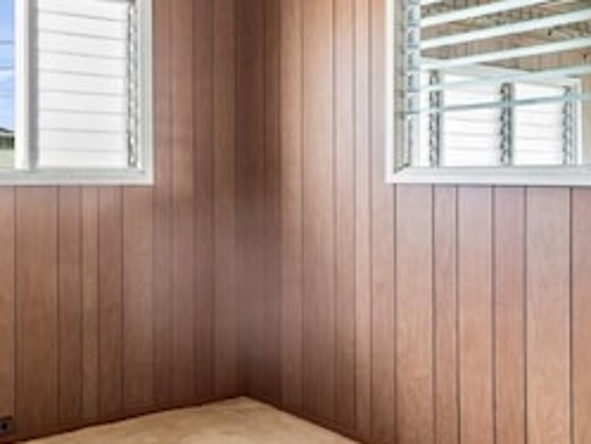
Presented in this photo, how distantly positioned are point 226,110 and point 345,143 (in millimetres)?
751

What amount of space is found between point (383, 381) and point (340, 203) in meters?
0.79

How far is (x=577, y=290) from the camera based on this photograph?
108 inches

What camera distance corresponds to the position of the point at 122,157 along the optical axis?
3516mm

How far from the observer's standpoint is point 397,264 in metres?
3.27

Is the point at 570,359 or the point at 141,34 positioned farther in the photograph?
the point at 141,34

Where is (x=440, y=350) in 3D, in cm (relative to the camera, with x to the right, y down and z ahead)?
(53, 50, 314)

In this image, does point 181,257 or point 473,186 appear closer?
point 473,186

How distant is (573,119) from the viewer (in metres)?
3.57

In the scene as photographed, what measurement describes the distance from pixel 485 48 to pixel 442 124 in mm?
440

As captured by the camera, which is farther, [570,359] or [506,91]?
[506,91]

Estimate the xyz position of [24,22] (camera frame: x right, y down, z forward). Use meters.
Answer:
(-1.19, -0.89, 3.10)

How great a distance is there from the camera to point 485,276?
299cm

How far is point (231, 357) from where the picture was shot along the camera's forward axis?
3940 mm

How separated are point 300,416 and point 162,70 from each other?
1.81 meters

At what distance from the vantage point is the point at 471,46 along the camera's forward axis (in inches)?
133

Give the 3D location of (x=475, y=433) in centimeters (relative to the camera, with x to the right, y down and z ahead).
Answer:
(64, 78, 303)

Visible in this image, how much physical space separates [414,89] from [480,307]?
0.91 m

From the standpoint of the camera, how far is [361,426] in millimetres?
3437

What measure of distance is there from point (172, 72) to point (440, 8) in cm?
125

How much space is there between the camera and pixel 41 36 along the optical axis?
3.18 meters
